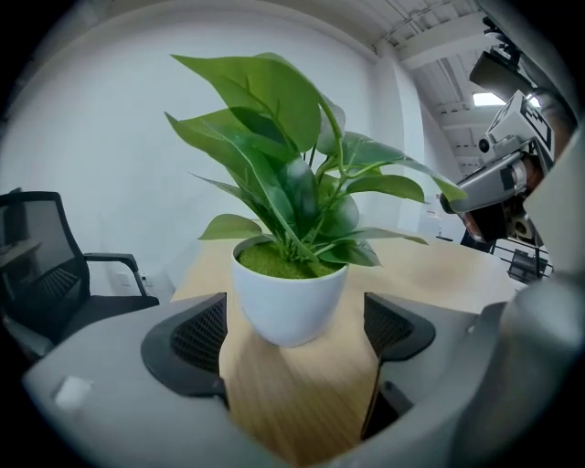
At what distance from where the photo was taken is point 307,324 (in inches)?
3.53

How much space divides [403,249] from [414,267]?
0.454 ft

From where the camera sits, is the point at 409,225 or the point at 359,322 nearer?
the point at 359,322

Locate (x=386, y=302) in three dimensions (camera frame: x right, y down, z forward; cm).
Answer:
(6.5, 5.0, 8.1)

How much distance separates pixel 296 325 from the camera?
0.088 metres

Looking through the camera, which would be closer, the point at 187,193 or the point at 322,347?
the point at 322,347

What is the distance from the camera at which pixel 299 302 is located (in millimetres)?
80

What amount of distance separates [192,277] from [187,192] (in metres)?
0.664

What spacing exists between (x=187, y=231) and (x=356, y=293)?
2.790ft

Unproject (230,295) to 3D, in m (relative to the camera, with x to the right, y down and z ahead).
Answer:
(-0.083, 0.083, 0.160)

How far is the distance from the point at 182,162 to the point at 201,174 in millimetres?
130

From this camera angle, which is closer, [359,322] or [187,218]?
[359,322]

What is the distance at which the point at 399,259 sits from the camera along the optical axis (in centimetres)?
29.7

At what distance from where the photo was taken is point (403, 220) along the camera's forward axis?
108.3cm

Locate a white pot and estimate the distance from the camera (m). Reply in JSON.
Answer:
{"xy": [287, 301], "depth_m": 0.079}

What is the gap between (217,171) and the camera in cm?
65.7

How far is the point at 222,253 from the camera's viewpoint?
0.937 feet

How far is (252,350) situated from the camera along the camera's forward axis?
9.4 centimetres
